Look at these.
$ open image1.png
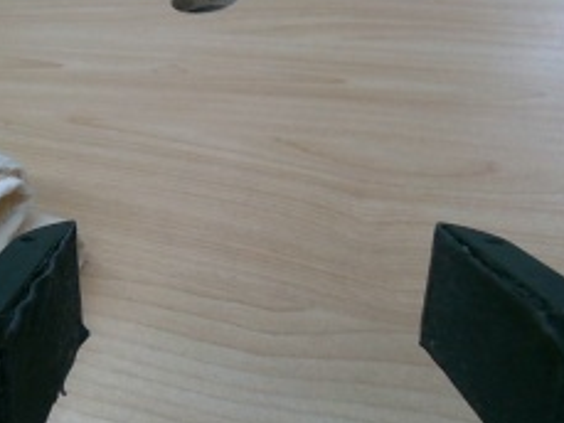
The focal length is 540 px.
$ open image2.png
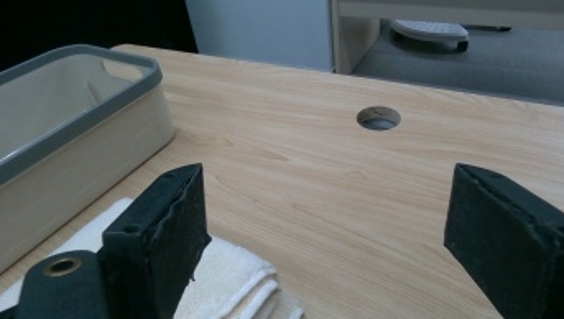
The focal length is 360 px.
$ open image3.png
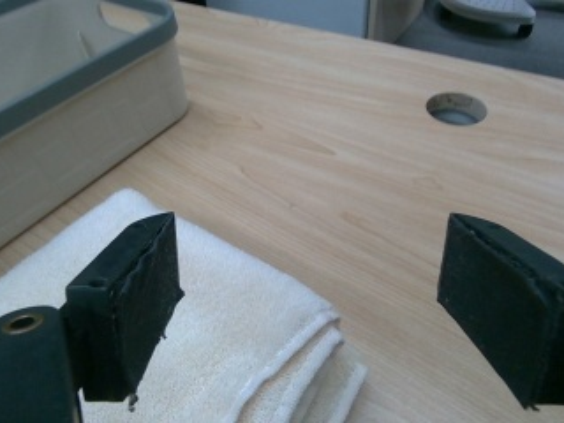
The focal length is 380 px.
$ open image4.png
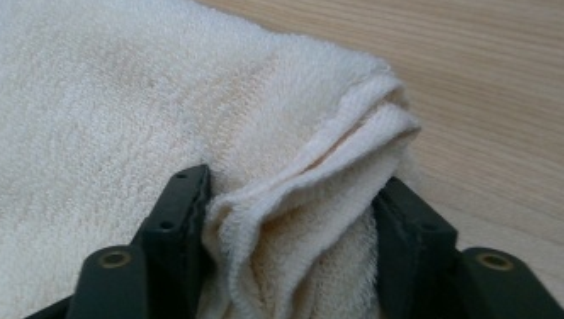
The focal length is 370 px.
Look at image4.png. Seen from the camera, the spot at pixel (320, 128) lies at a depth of 8.2 centimeters.
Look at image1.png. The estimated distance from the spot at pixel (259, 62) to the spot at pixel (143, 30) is 9.3 centimeters.
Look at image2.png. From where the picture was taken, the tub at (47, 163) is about 30.2 centimeters away.
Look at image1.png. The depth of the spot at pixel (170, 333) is 18.4 centimeters.
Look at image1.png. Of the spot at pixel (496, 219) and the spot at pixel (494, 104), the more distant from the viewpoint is the spot at pixel (494, 104).
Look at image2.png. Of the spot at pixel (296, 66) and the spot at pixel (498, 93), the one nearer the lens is the spot at pixel (498, 93).
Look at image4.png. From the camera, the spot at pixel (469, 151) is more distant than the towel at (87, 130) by 2.8 centimeters.
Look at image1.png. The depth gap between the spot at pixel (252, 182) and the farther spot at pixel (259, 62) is 7.5 centimeters.
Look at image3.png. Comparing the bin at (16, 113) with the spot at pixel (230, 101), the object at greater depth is the spot at pixel (230, 101).
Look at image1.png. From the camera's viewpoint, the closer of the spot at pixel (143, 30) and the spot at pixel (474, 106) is the spot at pixel (474, 106).
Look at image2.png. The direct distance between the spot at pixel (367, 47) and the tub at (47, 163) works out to 174.7 centimeters.
